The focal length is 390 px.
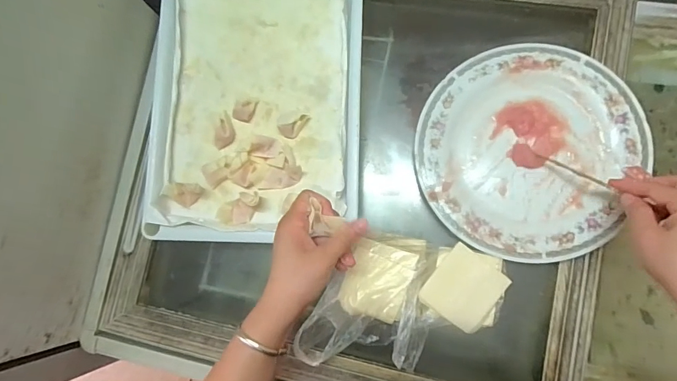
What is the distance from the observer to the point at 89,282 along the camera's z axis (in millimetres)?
523

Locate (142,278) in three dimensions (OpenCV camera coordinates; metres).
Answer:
(-0.261, 0.118, 0.525)

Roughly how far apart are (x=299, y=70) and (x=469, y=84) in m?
0.21

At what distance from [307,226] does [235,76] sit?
0.833 feet

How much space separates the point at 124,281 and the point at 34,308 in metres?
0.10

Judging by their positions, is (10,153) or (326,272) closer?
(326,272)

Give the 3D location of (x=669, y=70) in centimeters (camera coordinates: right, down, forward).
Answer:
(41.2, -14.9, 49.1)

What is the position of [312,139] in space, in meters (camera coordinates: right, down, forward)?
(-0.032, -0.064, 0.496)

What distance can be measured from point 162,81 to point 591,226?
1.789ft

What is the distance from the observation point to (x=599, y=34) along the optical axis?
0.48 meters

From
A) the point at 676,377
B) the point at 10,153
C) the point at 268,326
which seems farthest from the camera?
the point at 676,377

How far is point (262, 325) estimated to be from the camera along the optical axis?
0.35 m

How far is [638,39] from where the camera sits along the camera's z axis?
494 millimetres

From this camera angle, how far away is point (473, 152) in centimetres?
47.3

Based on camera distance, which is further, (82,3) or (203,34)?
(203,34)

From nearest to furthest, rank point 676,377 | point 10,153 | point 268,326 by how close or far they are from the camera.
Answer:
point 268,326, point 10,153, point 676,377

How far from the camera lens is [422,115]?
0.48m

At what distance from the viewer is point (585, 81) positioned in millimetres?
458

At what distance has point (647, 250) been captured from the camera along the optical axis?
347 mm

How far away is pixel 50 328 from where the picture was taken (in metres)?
0.48

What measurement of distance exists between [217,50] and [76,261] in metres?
0.33

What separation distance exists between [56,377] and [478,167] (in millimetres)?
587
